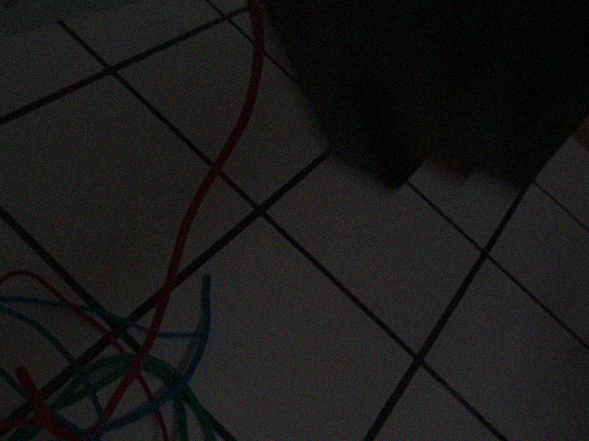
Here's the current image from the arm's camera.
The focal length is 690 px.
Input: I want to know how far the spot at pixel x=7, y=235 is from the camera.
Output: 24.9 centimetres.
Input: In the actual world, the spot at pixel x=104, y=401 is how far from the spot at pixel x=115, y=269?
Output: 5.6 centimetres.
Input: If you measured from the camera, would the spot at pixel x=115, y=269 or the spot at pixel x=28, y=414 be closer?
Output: The spot at pixel x=28, y=414.
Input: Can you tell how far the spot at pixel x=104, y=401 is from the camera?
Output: 23.0 centimetres.
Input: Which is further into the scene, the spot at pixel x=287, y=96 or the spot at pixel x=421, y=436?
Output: The spot at pixel x=287, y=96.
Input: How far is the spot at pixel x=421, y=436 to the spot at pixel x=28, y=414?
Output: 16.3 centimetres.
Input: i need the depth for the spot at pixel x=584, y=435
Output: 34.5 centimetres.
